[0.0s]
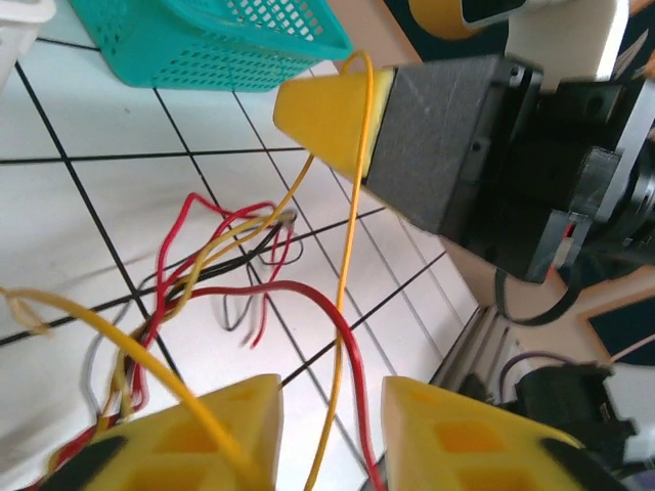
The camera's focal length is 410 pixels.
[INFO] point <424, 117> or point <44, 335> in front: Point <424, 117>.
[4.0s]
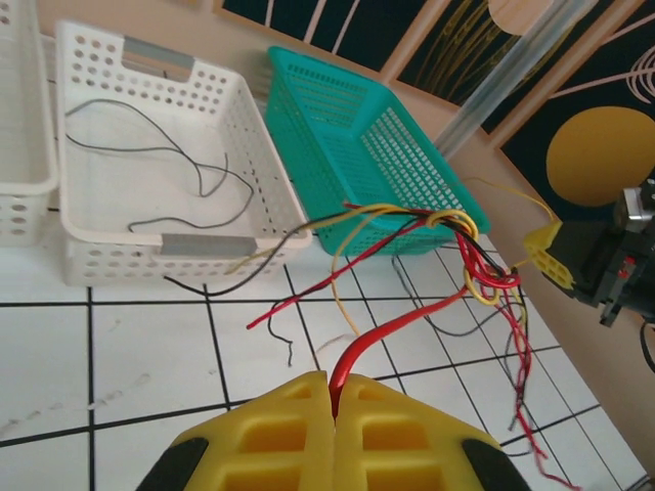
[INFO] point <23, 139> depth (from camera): 0.39 m.
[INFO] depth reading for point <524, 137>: 0.82 m.
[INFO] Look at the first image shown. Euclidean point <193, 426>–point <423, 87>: 0.11 m.
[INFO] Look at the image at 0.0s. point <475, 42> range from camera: 0.62 m.
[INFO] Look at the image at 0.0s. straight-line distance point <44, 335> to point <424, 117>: 0.21 m.
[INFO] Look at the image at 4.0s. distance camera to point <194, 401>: 0.32 m.
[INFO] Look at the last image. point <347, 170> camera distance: 0.68 m.
